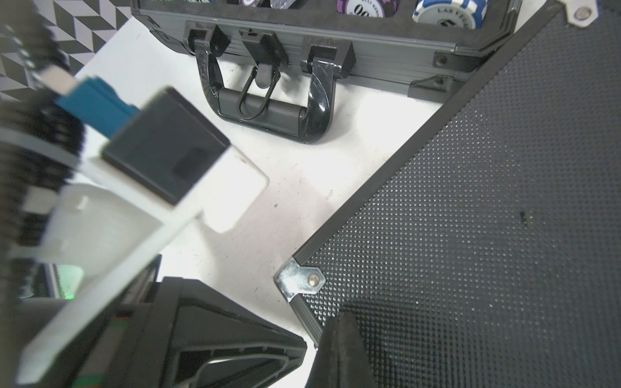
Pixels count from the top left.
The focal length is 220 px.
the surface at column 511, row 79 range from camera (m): 0.115
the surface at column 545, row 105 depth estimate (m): 0.108
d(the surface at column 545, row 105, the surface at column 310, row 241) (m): 0.135
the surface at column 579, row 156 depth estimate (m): 0.099
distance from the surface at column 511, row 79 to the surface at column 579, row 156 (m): 0.047
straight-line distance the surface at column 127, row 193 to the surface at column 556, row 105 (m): 0.189
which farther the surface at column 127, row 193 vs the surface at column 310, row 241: surface at column 310, row 241
